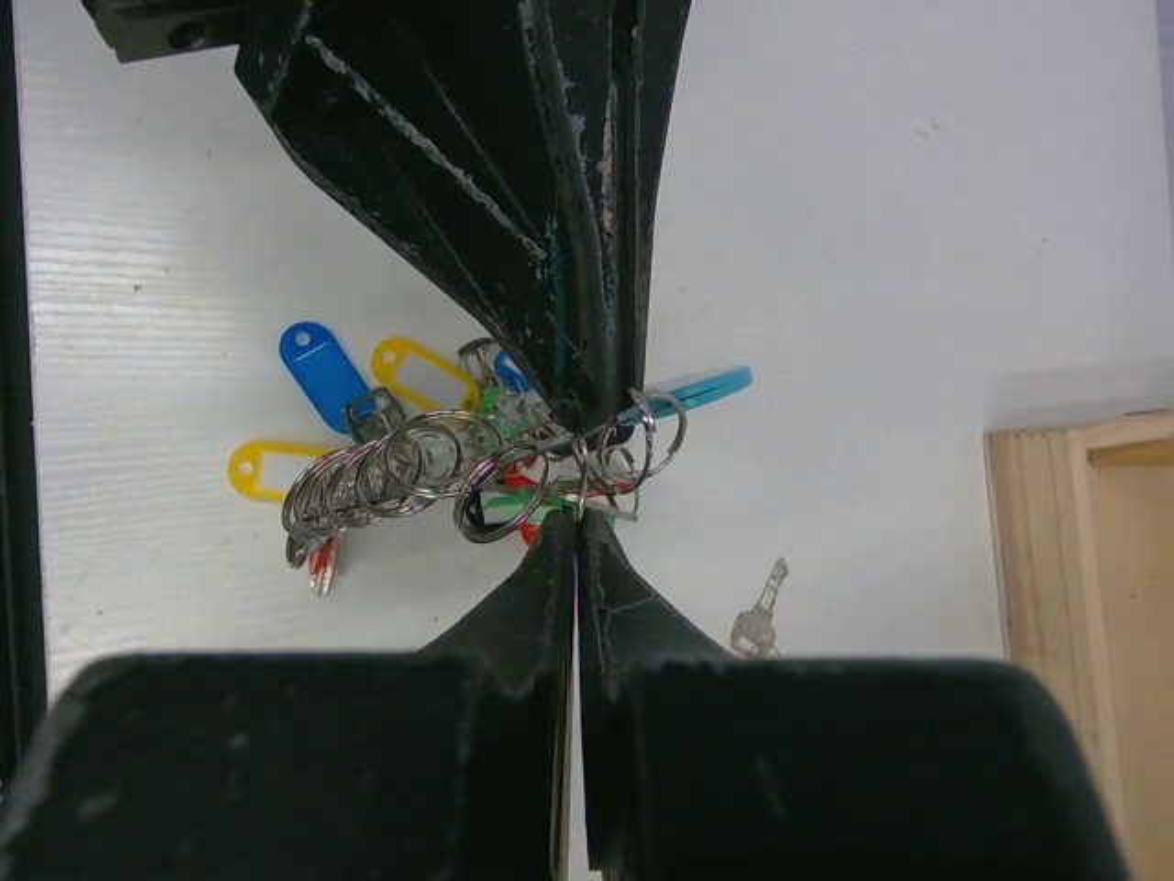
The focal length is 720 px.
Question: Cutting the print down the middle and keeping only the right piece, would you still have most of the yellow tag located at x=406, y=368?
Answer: No

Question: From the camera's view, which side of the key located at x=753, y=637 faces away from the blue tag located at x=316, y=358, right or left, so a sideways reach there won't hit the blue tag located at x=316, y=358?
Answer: Right

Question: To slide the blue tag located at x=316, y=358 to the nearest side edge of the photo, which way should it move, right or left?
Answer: Left

